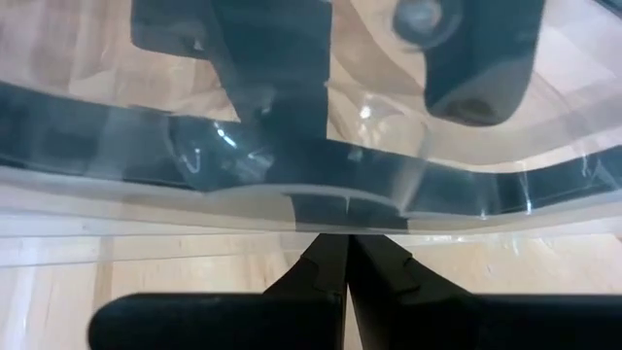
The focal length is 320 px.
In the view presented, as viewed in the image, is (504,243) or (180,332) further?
(504,243)

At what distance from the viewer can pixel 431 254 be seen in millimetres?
183

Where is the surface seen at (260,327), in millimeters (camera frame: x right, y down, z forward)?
(-6, 17, 35)

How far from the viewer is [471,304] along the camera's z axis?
0.118ft

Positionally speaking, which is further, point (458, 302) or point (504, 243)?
point (504, 243)

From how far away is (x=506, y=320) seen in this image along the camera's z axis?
0.111 ft

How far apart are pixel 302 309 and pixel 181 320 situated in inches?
0.55

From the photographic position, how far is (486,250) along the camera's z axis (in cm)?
18.5

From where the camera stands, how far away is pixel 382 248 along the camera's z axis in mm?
80

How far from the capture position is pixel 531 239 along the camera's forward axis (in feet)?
0.615

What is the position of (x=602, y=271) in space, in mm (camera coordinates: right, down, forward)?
(156, 50, 169)

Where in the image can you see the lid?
[293,185]

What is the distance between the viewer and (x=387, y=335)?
0.067 meters

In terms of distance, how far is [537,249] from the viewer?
18.3cm

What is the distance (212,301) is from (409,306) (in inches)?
1.39

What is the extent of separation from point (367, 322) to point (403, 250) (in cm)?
2.4

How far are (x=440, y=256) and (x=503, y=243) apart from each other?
4.1 centimetres
